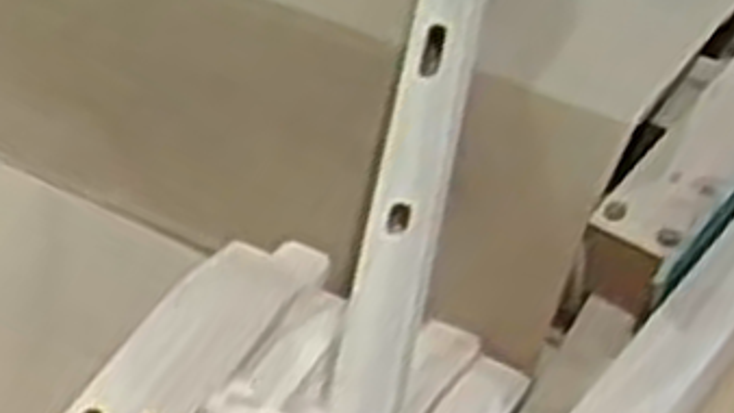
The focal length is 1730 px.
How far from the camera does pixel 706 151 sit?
0.981 metres

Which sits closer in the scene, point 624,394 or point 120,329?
point 624,394

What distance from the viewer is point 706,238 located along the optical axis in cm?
95.2

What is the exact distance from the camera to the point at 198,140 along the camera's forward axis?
1.134 m

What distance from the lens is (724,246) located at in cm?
95.5

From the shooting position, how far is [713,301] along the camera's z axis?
94.2 centimetres

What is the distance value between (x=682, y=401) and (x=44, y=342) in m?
0.381

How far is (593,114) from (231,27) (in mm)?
239

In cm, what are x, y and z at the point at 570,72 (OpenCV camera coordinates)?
(11.9, -7.9, 102.6)

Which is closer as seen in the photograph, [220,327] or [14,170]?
[220,327]

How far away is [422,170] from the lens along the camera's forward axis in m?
0.896

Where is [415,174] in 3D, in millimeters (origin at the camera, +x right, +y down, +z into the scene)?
(25, -16, 903)

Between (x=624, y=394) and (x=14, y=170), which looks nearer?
(x=624, y=394)

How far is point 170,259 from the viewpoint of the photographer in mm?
1058

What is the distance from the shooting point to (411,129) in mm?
915

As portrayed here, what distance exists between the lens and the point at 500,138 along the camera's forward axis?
105.9cm

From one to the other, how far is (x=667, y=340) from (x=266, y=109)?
0.322m

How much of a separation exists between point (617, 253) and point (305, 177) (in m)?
0.257

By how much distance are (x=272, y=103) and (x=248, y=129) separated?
0.026m

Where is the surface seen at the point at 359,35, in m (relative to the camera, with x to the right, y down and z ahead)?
(-0.005, -0.105, 1.070)

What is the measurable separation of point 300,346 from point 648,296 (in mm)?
190
